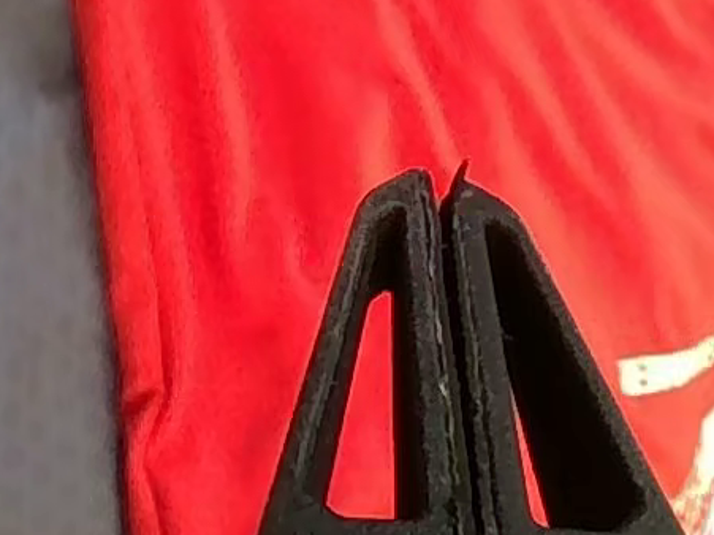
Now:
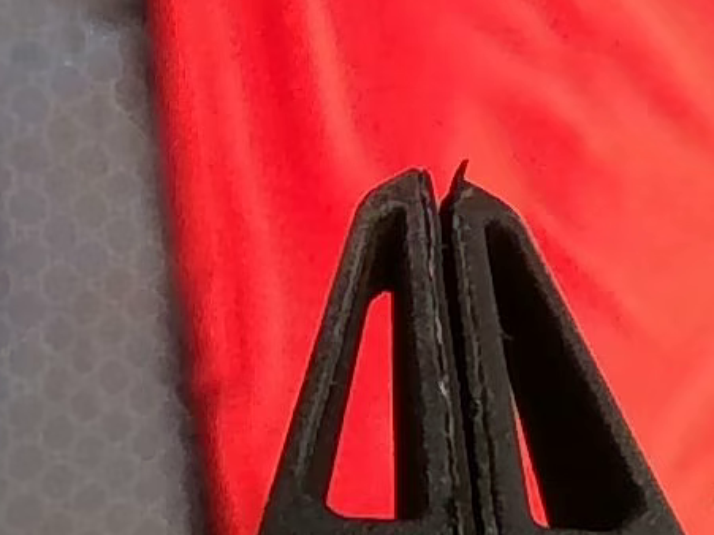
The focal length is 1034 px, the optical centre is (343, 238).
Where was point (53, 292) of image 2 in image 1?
[8, 331]
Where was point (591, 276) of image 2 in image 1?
hidden
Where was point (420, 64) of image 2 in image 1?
[341, 122]
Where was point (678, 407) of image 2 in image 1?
hidden
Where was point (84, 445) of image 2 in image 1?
[38, 468]
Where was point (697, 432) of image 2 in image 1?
hidden
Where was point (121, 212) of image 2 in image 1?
[70, 260]
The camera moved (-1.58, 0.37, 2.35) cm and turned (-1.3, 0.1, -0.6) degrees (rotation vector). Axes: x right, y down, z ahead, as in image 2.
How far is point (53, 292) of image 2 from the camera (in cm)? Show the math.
Match in image 1: (8, 331)
Lens distortion: small
With the camera's turn undone = (8, 331) rotated by (1.3, -0.1, 0.6) degrees = (6, 304)
Parallax in x = 6 - 53 = -47 px
Pixels from centre = 6 - 343 = -337 px
Depth = (focal length * move right - pixels from centre * move ahead) / parallax = (1034 * (-1.58) - (-337) * 2.35) / (-47) = (-1633.72 - (-791.95)) / (-47) = -841.77 / (-47) = 17.9 cm
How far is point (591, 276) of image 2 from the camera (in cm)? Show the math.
Match in image 1: hidden, so can't triangulate
Estimated depth ~ 24.1 cm
